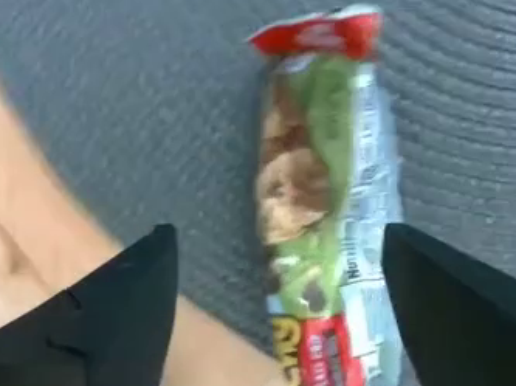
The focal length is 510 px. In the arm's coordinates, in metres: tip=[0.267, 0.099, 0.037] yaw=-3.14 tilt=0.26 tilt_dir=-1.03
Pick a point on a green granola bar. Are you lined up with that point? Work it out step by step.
Green granola bar: at (316, 275)
Spot straight below the gripper: (297, 224)
Offset right in the picture ≈ 0.005 m
Offset up in the picture ≈ -0.013 m
Picture right, in the arm's axes = (cos(yaw), sin(yaw)) = (cos(-3.14), sin(-3.14)) = (-1.000, -0.002)
Picture up, in the arm's axes = (-sin(yaw), cos(yaw)) = (0.002, -1.000)
Move = offset right * picture right + offset up * picture up = 0.005 * (-1.000, -0.002) + (-0.013) * (0.002, -1.000) = (-0.005, 0.013) m
Target = tip + move = (0.267, 0.099) + (-0.005, 0.013) = (0.262, 0.112) m
Distance to move = sqrt((-0.005)^2 + 0.013^2) = 0.014 m
Lined up (within 0.02 m)? 0.014 < 0.02, so yes
